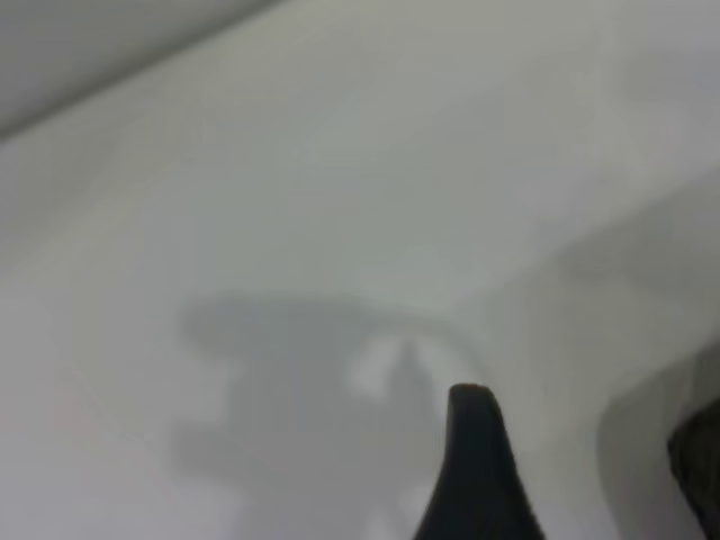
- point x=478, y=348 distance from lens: 39 cm.
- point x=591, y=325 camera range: 39 cm.
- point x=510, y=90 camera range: 41 cm.
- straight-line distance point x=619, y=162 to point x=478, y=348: 14 cm.
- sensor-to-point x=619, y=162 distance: 40 cm.
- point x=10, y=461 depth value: 37 cm.
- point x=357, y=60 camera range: 41 cm.
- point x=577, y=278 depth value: 39 cm.
